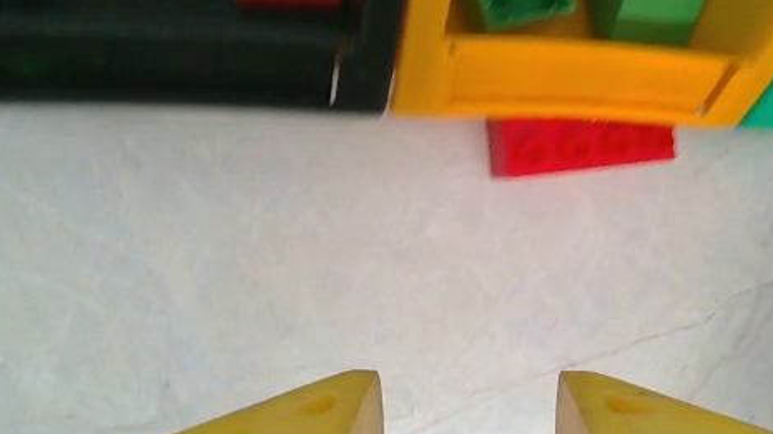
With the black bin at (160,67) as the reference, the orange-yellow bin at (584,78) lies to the right in the picture.
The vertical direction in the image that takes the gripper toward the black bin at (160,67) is up.
